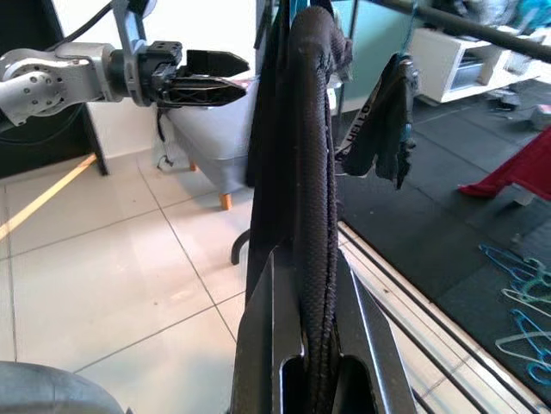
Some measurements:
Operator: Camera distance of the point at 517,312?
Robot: Its depth is about 41.6 in.
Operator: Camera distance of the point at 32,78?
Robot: Its depth is about 13.0 in.
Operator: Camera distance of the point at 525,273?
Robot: Its depth is about 45.9 in.
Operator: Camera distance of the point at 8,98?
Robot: Its depth is about 12.6 in.
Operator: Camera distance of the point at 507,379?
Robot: Its depth is about 36.0 in.
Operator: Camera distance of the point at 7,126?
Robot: Its depth is about 13.4 in.
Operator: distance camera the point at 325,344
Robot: Around 2.5 in.
